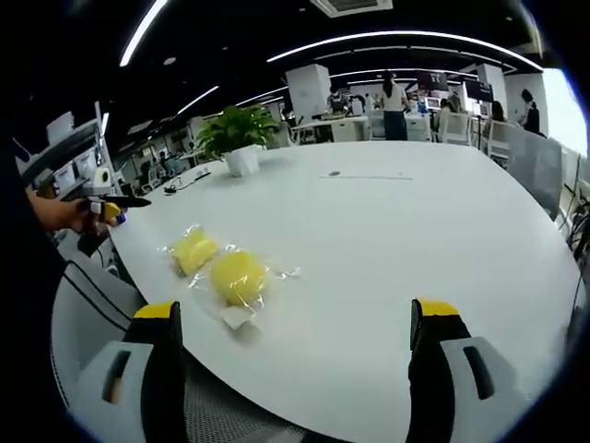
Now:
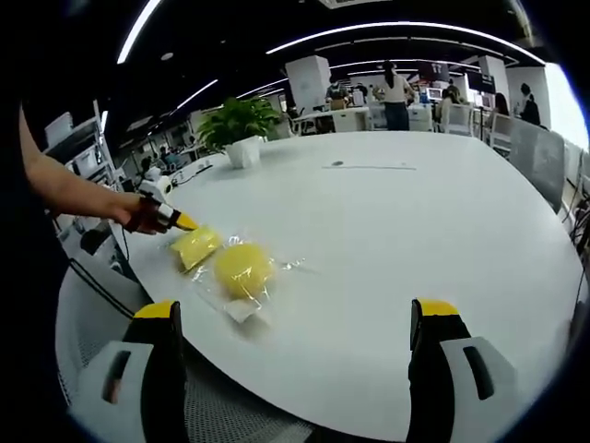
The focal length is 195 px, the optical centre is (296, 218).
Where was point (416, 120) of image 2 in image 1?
[414, 130]
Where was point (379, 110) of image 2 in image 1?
[378, 119]
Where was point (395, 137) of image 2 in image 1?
[393, 146]
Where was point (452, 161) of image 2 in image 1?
[448, 171]
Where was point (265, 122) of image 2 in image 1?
[264, 131]
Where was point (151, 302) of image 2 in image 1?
[149, 305]
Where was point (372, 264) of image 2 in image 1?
[366, 273]
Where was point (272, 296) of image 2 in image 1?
[266, 304]
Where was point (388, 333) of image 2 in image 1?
[380, 341]
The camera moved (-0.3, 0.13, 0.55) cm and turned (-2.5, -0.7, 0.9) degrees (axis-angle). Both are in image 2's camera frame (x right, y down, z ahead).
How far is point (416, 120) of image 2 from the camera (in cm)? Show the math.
Same point in image 1: (414, 130)
Lens distortion: too large to triangulate
Depth ≈ 227.0 cm
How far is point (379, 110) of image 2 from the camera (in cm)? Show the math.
Same point in image 1: (378, 119)
Lens distortion: too large to triangulate
Depth ≈ 257.7 cm
